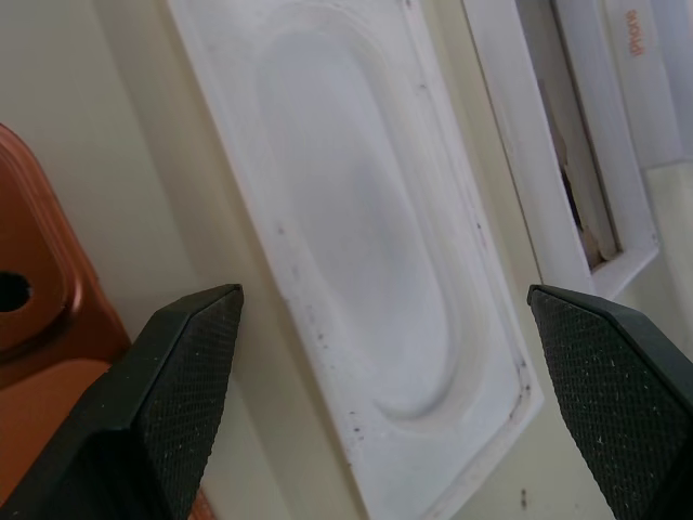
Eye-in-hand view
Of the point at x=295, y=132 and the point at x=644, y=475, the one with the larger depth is the point at x=295, y=132.
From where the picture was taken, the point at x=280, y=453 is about 4.2 inches away.
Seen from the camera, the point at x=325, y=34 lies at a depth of 5.1 inches.
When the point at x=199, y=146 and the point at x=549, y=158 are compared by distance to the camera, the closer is the point at x=199, y=146.
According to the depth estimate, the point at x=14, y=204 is 2.9 inches from the camera.
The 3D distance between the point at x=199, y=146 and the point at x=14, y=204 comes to 1.6 inches.
